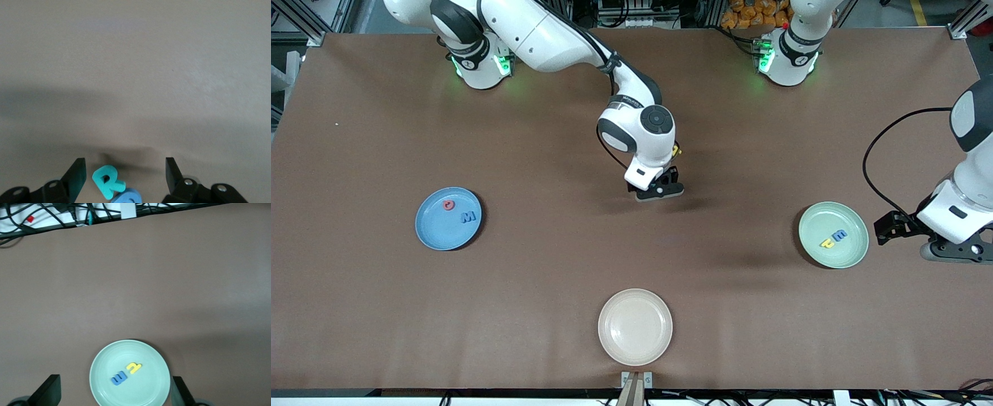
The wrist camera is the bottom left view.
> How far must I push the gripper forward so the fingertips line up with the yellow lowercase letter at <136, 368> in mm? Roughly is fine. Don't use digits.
three hundred two millimetres
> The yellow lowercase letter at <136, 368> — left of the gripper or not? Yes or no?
no
